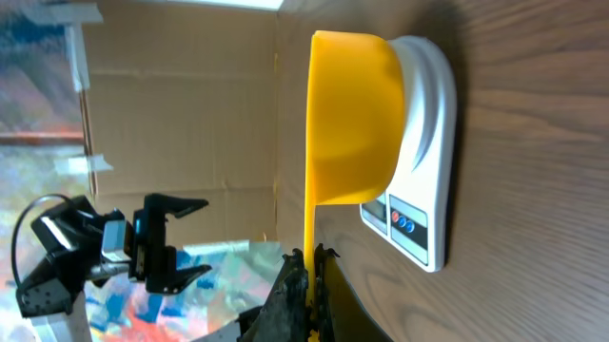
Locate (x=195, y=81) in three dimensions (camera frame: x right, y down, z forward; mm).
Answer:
(-340, -284, 989)

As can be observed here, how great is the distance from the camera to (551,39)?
19.0 cm

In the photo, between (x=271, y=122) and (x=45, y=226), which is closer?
(x=45, y=226)

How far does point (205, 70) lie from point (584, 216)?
3.293 ft

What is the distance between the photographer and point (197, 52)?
0.976m

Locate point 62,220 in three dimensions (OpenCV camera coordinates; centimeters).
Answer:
(-32.4, 7.0, 41.4)

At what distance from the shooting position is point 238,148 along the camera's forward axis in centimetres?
106.5

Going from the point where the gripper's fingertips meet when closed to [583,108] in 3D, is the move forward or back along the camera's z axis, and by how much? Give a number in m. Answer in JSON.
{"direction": "forward", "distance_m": 0.080}

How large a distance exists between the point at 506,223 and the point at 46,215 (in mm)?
534

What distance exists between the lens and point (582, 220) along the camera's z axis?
0.579 feet

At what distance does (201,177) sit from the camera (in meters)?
1.054

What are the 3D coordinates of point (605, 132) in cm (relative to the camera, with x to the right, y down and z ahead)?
(16.4, -2.0, 16.5)

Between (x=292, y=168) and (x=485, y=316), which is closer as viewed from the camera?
(x=485, y=316)

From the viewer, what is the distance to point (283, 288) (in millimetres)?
73

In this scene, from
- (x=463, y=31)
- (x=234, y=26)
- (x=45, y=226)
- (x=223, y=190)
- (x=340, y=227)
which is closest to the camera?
(x=463, y=31)

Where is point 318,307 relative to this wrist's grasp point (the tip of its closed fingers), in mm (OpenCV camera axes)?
(4, -5, -28)

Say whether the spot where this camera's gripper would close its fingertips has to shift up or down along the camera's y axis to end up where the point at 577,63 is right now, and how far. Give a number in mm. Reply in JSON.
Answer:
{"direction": "up", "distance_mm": 96}

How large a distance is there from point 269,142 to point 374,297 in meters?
0.748

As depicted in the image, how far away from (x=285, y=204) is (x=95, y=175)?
611 mm

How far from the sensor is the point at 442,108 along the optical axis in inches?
9.96

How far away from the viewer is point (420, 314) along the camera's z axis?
0.327m

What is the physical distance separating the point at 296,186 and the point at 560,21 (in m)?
0.682

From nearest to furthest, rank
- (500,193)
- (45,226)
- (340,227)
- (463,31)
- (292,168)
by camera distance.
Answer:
(500,193) < (463,31) < (45,226) < (340,227) < (292,168)

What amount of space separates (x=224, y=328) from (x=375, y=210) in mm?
404

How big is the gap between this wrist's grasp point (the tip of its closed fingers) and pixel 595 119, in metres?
0.189

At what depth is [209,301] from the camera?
115.7cm
